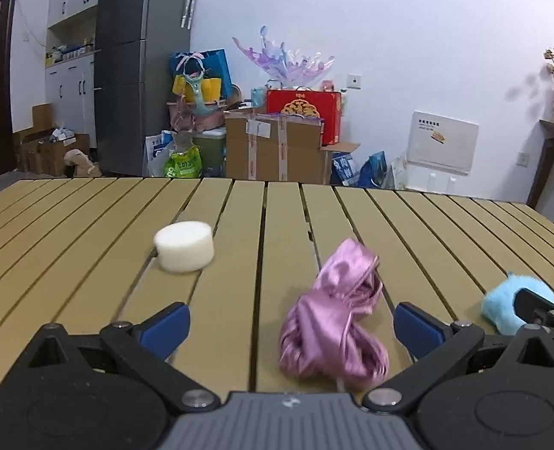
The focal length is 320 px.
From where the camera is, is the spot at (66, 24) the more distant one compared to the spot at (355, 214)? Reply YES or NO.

YES

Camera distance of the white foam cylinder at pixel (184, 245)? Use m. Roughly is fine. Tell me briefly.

The white foam cylinder at pixel (184, 245) sits about 0.31 m away.

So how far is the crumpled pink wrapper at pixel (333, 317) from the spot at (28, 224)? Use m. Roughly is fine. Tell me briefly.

Roughly 0.46 m.

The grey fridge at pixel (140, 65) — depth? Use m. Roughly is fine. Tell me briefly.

1.73 m from the camera.

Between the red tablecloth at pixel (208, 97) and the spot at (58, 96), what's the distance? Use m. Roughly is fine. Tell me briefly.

The camera can't see the red tablecloth from here.

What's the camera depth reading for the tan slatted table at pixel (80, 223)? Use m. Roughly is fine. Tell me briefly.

That's 0.39 m.

